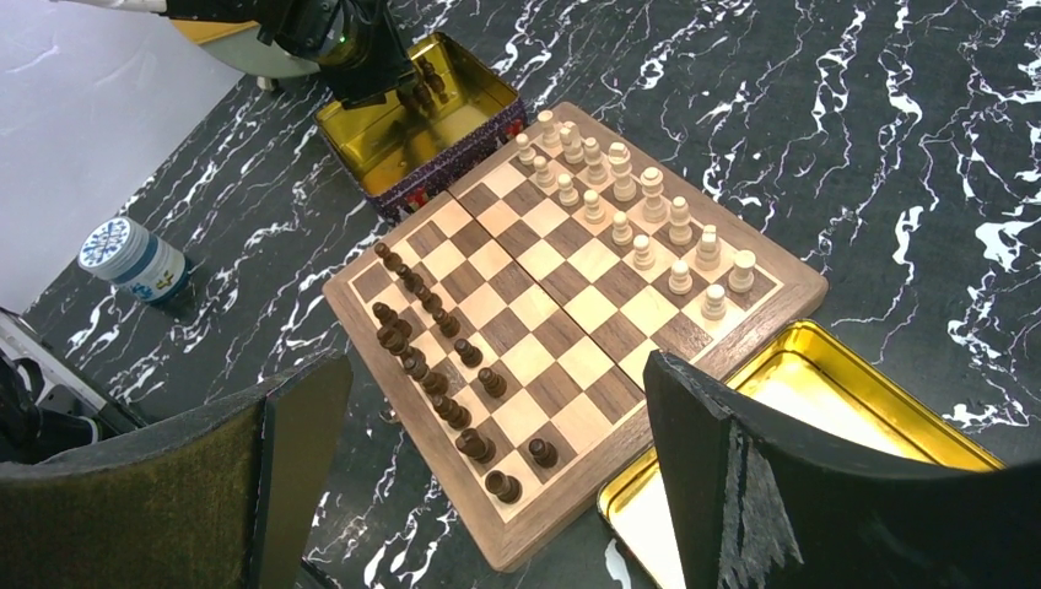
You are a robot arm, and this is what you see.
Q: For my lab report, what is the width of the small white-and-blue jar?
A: 6.2 centimeters.
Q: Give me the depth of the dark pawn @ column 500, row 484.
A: 32.1 centimeters.
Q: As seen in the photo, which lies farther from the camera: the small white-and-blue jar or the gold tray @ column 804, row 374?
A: The small white-and-blue jar.
